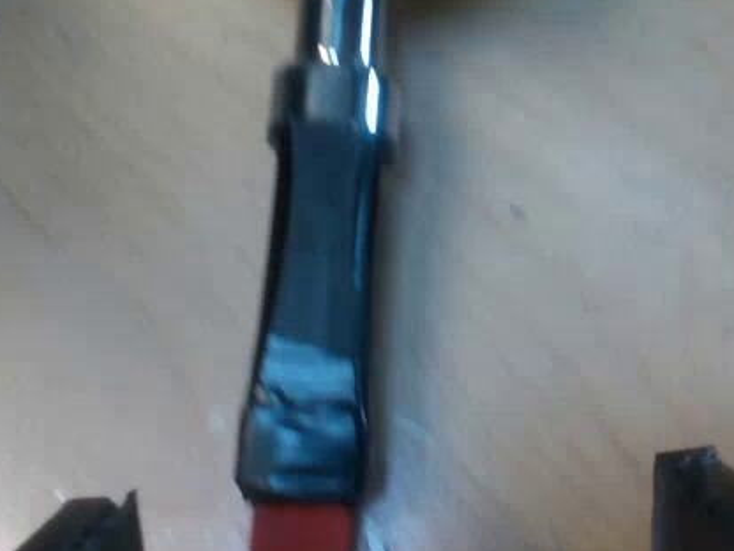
Q: Can you tell how far point column 205, row 355 is from the camera? [m] No need to be exact.
A: 0.22
Q: Distance of point column 500, row 389 from the lens? [m] No need to be exact.
A: 0.22
Q: What depth would a depth sensor at the camera report for point column 408, row 308? [m] No need to be exact.
A: 0.22
Q: Report the depth value at point column 76, row 214. [m] No need to be exact.
A: 0.23
Q: From the camera, how far is point column 410, row 16? [m] No need to be exact.
A: 0.23
Q: How far from the camera would you say point column 74, row 454 is? [m] No need to be exact.
A: 0.22
Q: What's the depth to point column 621, row 129? [m] No need to be exact.
A: 0.23
